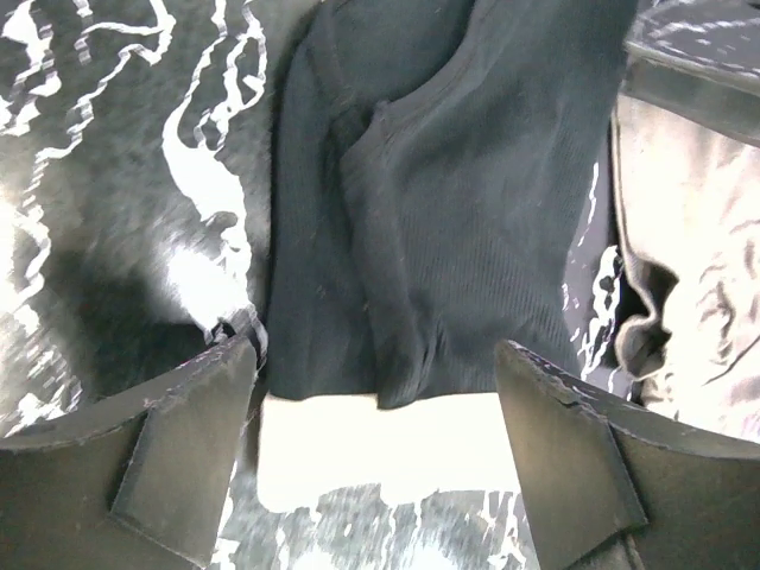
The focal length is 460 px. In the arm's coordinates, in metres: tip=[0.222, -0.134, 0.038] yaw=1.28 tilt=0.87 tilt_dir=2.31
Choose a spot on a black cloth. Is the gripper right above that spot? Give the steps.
Black cloth: at (429, 207)
Spot straight below the gripper: (339, 331)
Offset right in the image ≈ 0.037 m
Offset up in the image ≈ 0.046 m
Image right, in the arm's axes = (cos(yaw), sin(yaw)) = (cos(1.28), sin(1.28)) = (0.287, 0.958)
Image up, in the arm's axes = (-sin(yaw), cos(yaw)) = (-0.958, 0.287)
Move = offset right * image right + offset up * image up = 0.037 * (0.287, 0.958) + 0.046 * (-0.958, 0.287) = (-0.033, 0.049) m
Target = tip + move = (0.222, -0.134) + (-0.033, 0.049) = (0.189, -0.085) m
Length of the move = sqrt((-0.033)^2 + 0.049^2) = 0.059 m
Lined up (within 0.02 m)? 0.059 >= 0.02, so no
